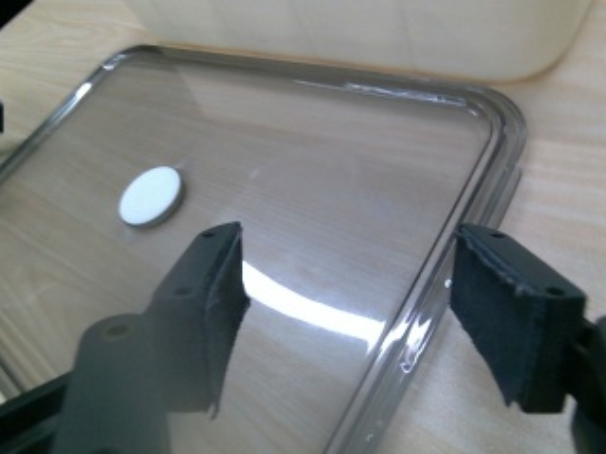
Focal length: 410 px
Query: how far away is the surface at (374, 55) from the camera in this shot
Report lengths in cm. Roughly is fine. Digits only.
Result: 19
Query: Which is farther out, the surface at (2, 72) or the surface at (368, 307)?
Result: surface at (2, 72)
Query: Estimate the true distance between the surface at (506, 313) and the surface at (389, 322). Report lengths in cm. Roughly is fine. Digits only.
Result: 6
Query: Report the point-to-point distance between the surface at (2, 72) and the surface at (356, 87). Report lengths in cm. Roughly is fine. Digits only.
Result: 39
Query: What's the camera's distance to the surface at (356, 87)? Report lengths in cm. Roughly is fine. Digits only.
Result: 20
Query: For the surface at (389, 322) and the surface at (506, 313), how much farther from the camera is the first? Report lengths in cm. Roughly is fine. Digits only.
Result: 6
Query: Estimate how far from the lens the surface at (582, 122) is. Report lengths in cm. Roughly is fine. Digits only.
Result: 15
